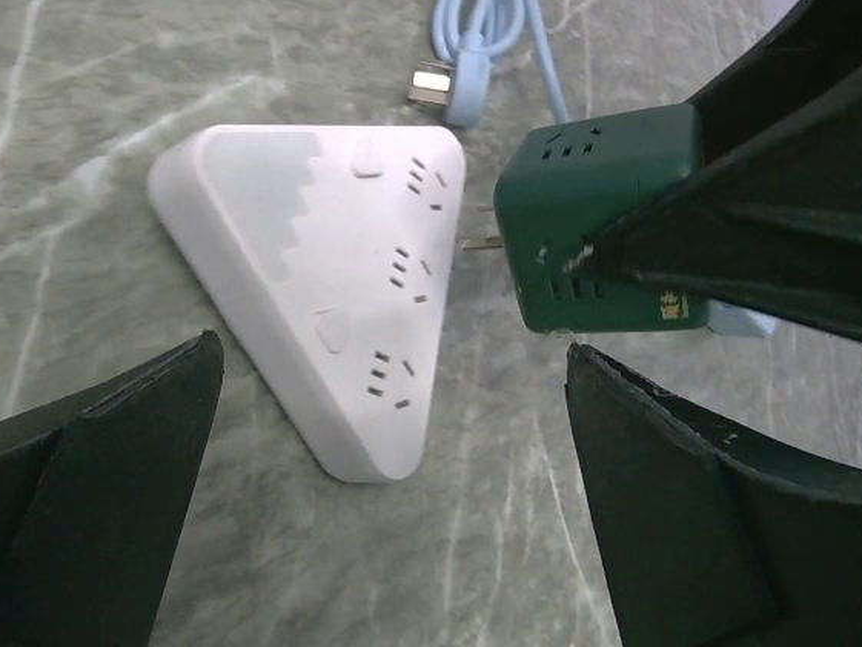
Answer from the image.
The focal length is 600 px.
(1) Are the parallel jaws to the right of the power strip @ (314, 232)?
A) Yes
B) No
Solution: A
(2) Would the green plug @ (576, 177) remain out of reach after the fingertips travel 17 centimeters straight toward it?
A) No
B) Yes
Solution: A
